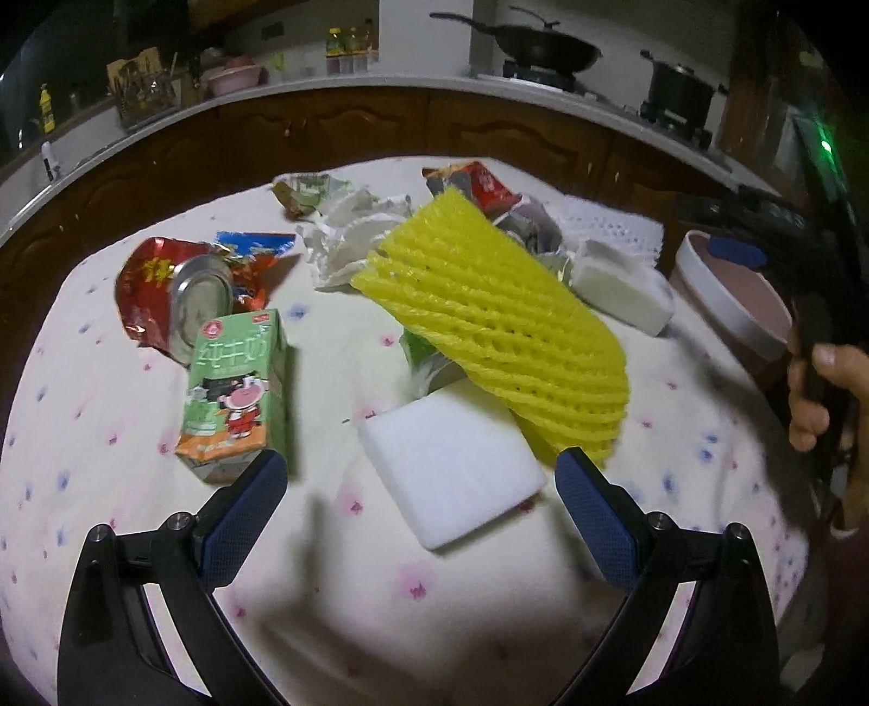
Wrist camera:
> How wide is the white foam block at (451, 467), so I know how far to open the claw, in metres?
Looks like 0.060 metres.
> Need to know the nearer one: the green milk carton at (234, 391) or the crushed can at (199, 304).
The closer one is the green milk carton.
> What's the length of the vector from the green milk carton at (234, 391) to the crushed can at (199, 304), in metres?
I'd say 0.065 metres.
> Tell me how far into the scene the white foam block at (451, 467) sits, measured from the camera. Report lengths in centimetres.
Close to 12.7 centimetres.
